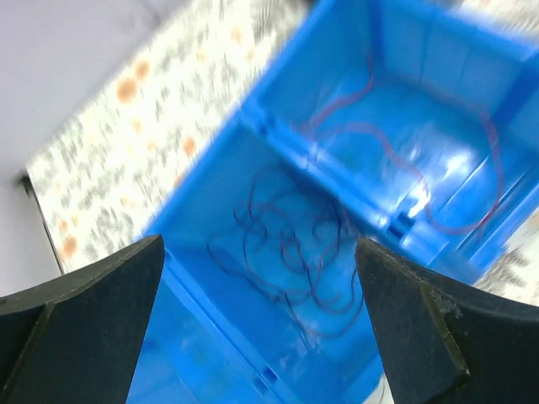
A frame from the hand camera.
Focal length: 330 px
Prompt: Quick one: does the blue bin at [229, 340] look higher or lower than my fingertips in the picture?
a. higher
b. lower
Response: b

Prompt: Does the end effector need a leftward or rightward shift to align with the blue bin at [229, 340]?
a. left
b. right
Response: a

